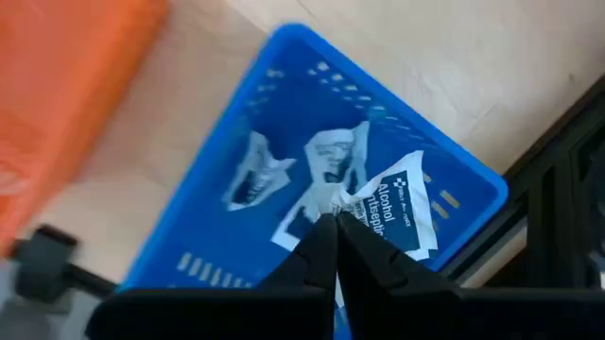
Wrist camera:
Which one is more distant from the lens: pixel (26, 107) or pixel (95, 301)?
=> pixel (95, 301)
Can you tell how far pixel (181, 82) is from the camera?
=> about 15.9 centimetres
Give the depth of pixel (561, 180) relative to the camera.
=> about 15.5 centimetres
